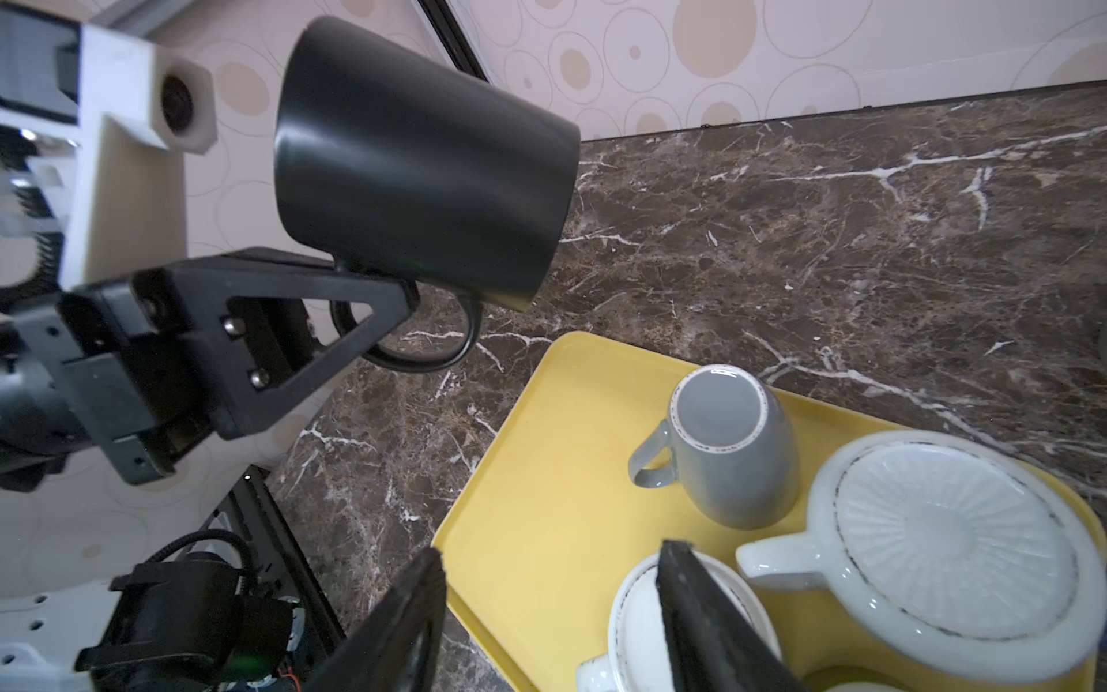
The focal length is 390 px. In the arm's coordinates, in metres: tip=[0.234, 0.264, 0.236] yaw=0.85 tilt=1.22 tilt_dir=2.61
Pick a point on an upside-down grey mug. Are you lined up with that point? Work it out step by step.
Upside-down grey mug: at (731, 443)
Going straight down, the gripper lands at: (710, 644)
Error right in the picture ≈ 0.048 m
Error up in the picture ≈ 0.073 m
Picture right, in the arm's axes = (cos(yaw), sin(yaw)) = (cos(0.85), sin(0.85)) = (0.660, 0.751)
Picture up, in the arm's axes = (-sin(yaw), cos(yaw)) = (-0.751, 0.660)
Move = error right * picture right + error up * picture up = 0.048 * (0.660, 0.751) + 0.073 * (-0.751, 0.660) = (-0.023, 0.084) m
New position = tip + move = (0.234, 0.264) + (-0.023, 0.084) = (0.211, 0.348) m
Length of the move = sqrt((-0.023)^2 + 0.084^2) = 0.087 m
Lined up (within 0.02 m)? 0.087 >= 0.02, so no
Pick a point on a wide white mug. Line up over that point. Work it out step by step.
Wide white mug: at (959, 551)
Going straight down, the gripper lands at: (710, 644)
Error right in the picture ≈ 0.119 m
Error up in the picture ≈ 0.018 m
Picture right, in the arm's axes = (cos(yaw), sin(yaw)) = (cos(0.85), sin(0.85)) = (0.660, 0.751)
Picture up, in the arm's axes = (-sin(yaw), cos(yaw)) = (-0.751, 0.660)
Move = error right * picture right + error up * picture up = 0.119 * (0.660, 0.751) + 0.018 * (-0.751, 0.660) = (0.065, 0.101) m
New position = tip + move = (0.234, 0.264) + (0.065, 0.101) = (0.299, 0.365) m
Length of the move = sqrt(0.065^2 + 0.101^2) = 0.120 m
Already lined up (within 0.02 m)? 0.120 >= 0.02, so no
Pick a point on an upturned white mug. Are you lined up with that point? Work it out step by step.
Upturned white mug: at (640, 623)
Going straight down, the gripper lands at: (710, 644)
Error right in the picture ≈ -0.020 m
Error up in the picture ≈ 0.004 m
Picture right, in the arm's axes = (cos(yaw), sin(yaw)) = (cos(0.85), sin(0.85)) = (0.660, 0.751)
Picture up, in the arm's axes = (-sin(yaw), cos(yaw)) = (-0.751, 0.660)
Move = error right * picture right + error up * picture up = -0.020 * (0.660, 0.751) + 0.004 * (-0.751, 0.660) = (-0.016, -0.012) m
New position = tip + move = (0.234, 0.264) + (-0.016, -0.012) = (0.218, 0.252) m
Length of the move = sqrt((-0.016)^2 + (-0.012)^2) = 0.02000 m
Lined up (within 0.02 m)? 0.02000 >= 0.02, so no
